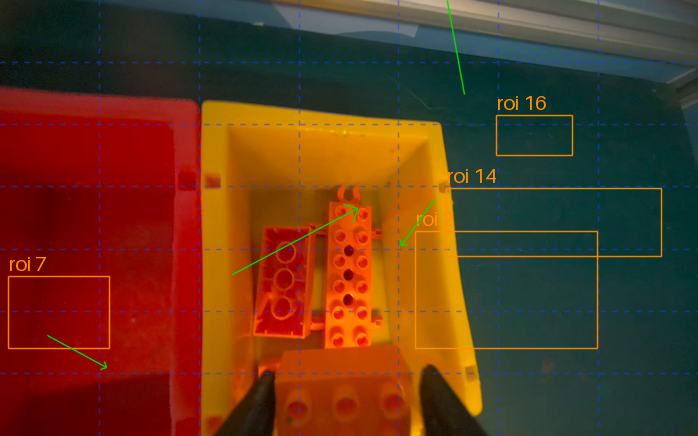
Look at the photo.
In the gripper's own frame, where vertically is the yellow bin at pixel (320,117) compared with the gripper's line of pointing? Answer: The up/down move of the end effector in its own frame that lines it up with the yellow bin at pixel (320,117) is 82 mm up.
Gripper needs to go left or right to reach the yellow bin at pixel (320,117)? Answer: The lateral correction needed for the yellow bin at pixel (320,117) is to the left.
